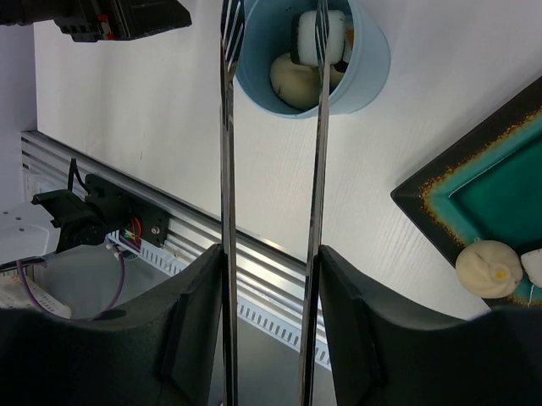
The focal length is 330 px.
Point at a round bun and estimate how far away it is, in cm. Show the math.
Pixel: (488, 266)
Endpoints: (489, 240), (489, 298)
Span in pixels = 298 - 240 = 58 px
Actual span ~ 5.7 cm
Distance = focal length * actual span / span in pixels = 330 * 5.7 / 58 = 32.4 cm
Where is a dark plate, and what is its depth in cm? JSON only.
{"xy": [478, 190], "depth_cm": 33.8}
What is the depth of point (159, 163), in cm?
53.6
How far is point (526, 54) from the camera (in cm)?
30.1
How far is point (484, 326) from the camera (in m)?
0.04
